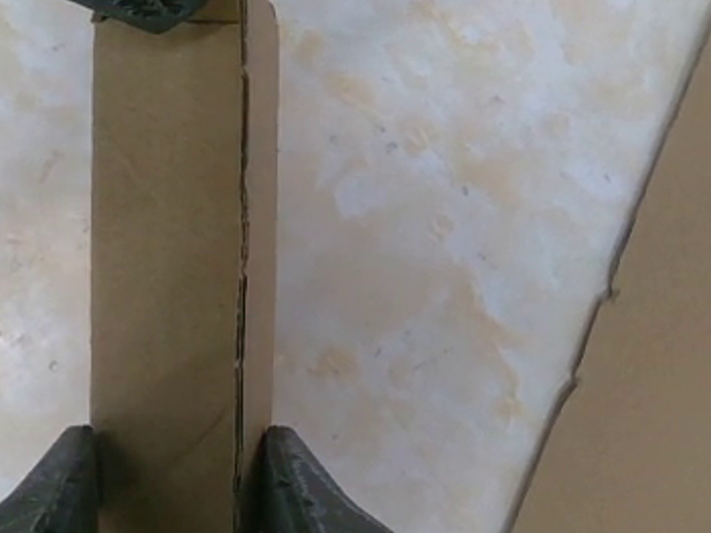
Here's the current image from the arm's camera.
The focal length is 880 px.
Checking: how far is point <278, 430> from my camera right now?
14.9 cm
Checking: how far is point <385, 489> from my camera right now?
28.8 cm
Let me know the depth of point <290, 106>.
28.8 cm
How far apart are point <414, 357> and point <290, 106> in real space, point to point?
9.1 cm
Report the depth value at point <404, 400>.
29.2 cm
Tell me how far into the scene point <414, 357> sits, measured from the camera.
29.3 cm
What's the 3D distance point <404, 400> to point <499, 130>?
9.5 cm
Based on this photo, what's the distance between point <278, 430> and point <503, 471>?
16.6 cm
